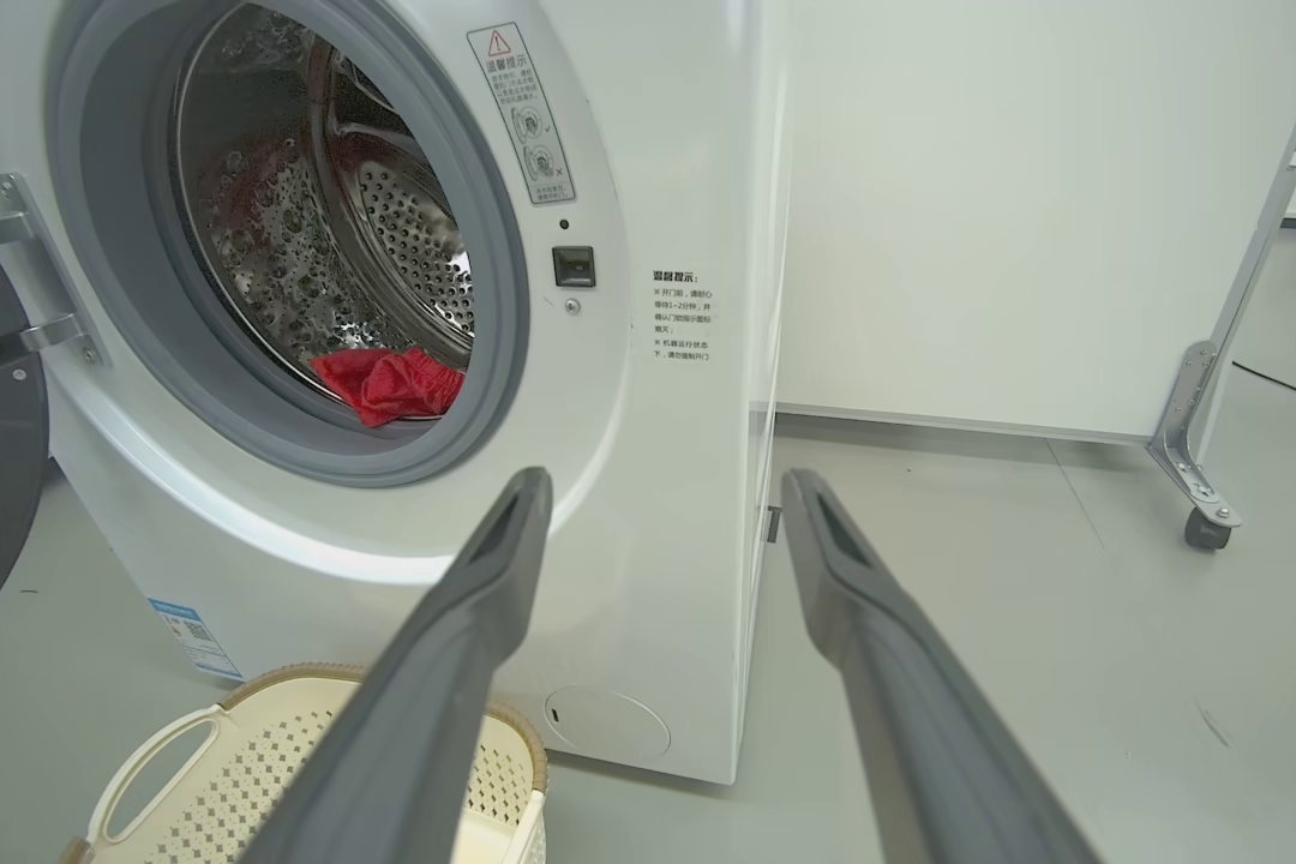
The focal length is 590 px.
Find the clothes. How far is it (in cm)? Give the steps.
Location: (393, 385)
Opposite edges: (387, 348), (387, 424)
Apparent size = 424 - 348 = 76 px
Real size ≈ 6.0 cm
Distance from the camera = focal length × real size / apparent size = 590 × 6.0 / 76 = 46.6 cm
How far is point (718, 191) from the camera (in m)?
0.247
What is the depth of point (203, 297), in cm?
43.7
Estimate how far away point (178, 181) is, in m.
0.410
